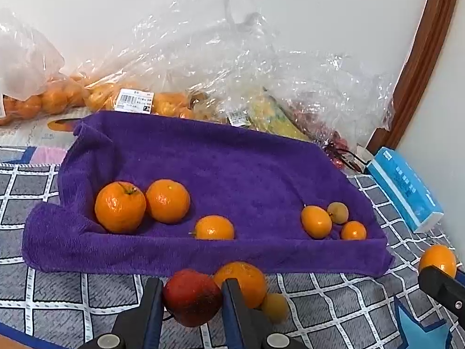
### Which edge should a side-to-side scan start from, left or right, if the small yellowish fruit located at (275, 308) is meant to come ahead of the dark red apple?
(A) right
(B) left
(A) right

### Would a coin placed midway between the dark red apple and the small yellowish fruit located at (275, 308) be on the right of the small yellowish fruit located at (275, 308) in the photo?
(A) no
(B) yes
(A) no

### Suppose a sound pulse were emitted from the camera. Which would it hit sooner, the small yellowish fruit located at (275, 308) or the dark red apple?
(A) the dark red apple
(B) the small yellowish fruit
(A) the dark red apple

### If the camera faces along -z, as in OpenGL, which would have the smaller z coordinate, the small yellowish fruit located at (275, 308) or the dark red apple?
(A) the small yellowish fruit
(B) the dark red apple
(A) the small yellowish fruit

